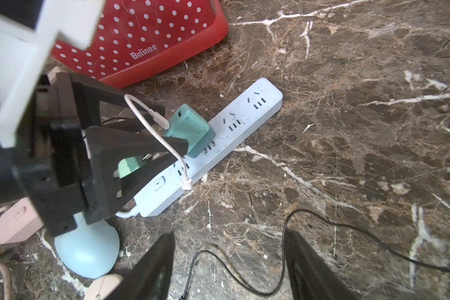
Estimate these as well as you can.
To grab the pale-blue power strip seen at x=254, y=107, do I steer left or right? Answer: right
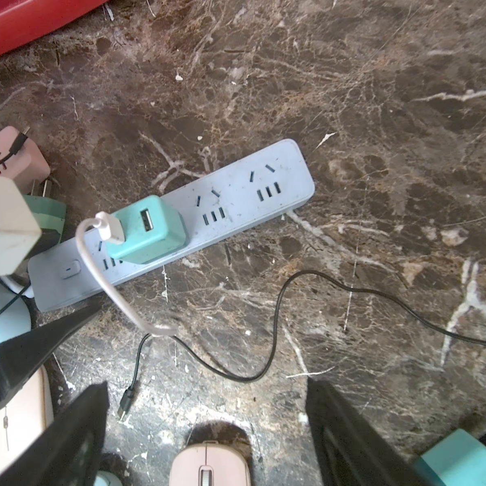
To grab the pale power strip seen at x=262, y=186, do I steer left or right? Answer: right
